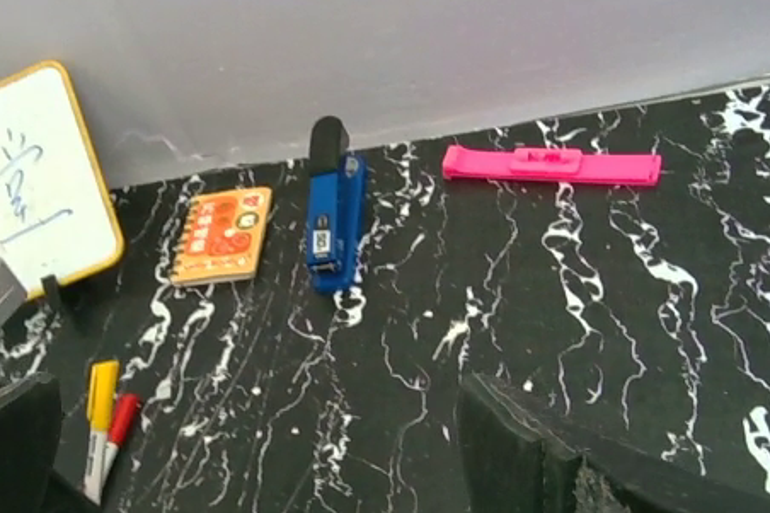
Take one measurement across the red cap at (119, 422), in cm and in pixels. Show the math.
Actual span ~ 3.8 cm
Edges: (112, 441), (131, 394)
Span in pixels = sqrt((131 - 112)**2 + (441 - 394)**2) = 51 px
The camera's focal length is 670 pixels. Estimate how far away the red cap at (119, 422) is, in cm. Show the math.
Distance = focal length * actual span / span in pixels = 670 * 3.8 / 51 = 49.9 cm
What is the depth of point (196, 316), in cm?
55.9
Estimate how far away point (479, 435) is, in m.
0.13
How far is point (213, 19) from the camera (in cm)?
57.2
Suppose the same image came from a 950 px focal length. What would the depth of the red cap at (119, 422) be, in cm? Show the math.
Distance = focal length * actual span / span in pixels = 950 * 3.8 / 51 = 70.8 cm
